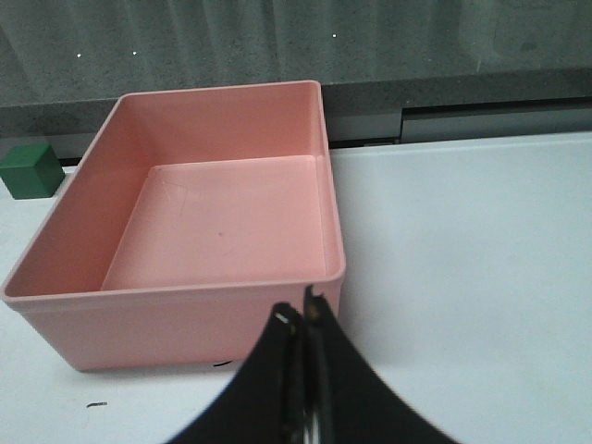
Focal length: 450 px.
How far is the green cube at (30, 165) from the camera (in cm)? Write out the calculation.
Actual span ≈ 6.3 cm
Edges: (29, 145), (34, 197)
Span in pixels = √((34 − 29)² + (197 − 145)²) = 52 px
Distance = focal length × actual span ÷ span in pixels = 450 × 6.3 ÷ 52 = 54.5 cm
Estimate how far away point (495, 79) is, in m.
0.540
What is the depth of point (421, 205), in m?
0.506
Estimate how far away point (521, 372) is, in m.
0.349
